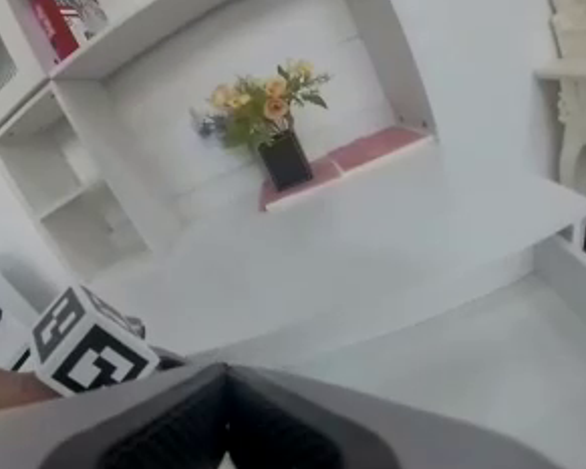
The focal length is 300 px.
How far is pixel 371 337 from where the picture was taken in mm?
437

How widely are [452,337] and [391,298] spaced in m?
0.129

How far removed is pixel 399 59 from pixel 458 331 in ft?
1.789

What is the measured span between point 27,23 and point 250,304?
0.791m

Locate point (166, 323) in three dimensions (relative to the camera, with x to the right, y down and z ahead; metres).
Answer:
(-0.206, 0.149, 0.465)

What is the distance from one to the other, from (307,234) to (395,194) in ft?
0.559

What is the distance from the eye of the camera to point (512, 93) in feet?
2.656

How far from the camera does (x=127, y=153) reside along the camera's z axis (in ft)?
2.384

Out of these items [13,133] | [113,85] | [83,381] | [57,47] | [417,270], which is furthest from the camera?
[113,85]

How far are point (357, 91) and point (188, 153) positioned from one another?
51.1 cm

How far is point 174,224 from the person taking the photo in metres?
0.846

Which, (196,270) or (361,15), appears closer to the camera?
(196,270)

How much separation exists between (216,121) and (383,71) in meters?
0.447

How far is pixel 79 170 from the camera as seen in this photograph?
0.830 meters

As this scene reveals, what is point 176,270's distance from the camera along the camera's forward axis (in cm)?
62.8

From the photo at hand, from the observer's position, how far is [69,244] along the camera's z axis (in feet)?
2.387

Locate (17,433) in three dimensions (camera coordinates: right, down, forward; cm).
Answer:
(-6.5, 5.1, 4.9)

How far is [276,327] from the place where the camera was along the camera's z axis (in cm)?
37.3

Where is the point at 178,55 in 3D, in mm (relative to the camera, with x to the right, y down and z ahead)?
(-300, -493, 714)

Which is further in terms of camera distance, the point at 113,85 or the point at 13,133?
the point at 113,85

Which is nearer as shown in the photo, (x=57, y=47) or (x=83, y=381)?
(x=83, y=381)

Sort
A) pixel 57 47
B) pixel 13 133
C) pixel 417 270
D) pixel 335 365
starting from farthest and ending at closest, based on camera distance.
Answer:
pixel 13 133 > pixel 57 47 > pixel 335 365 > pixel 417 270

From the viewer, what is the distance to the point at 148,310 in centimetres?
52.2
